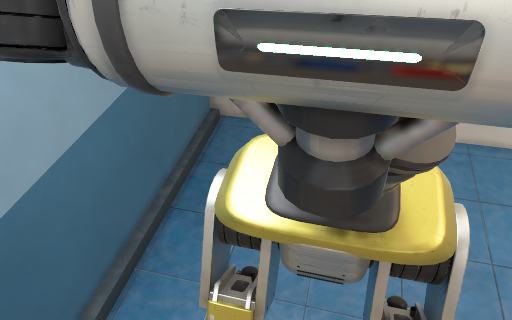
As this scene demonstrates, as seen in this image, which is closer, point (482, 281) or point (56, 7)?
point (56, 7)

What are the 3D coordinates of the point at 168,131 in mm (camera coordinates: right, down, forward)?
(-365, -119, 1605)

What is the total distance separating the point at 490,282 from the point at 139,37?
145.0 centimetres

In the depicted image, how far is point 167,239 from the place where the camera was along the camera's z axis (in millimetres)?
1481

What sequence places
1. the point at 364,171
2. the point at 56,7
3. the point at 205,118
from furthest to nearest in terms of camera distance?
the point at 205,118, the point at 364,171, the point at 56,7

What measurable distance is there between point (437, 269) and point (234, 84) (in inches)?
15.57

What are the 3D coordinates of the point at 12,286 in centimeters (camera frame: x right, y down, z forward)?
(-58.4, 30.3, 92.2)

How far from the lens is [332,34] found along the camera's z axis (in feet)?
0.570

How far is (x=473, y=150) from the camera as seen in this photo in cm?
178.0

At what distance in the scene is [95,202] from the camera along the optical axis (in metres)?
1.191

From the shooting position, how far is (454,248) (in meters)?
0.435

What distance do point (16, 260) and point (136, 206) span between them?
532mm

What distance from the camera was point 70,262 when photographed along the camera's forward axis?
3.660 ft

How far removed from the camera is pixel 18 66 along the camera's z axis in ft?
2.804

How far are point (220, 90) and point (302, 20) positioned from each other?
0.069m

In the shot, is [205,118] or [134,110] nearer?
[134,110]

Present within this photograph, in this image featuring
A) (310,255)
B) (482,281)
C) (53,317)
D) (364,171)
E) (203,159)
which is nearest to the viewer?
(364,171)

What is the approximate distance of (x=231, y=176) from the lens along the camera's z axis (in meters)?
0.513

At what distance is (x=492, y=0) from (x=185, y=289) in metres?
1.313

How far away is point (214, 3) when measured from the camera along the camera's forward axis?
0.599 feet

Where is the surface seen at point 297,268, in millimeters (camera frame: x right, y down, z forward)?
(54, 140, 498)

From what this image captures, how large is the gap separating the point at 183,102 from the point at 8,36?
1.489 metres

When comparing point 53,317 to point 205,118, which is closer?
point 53,317
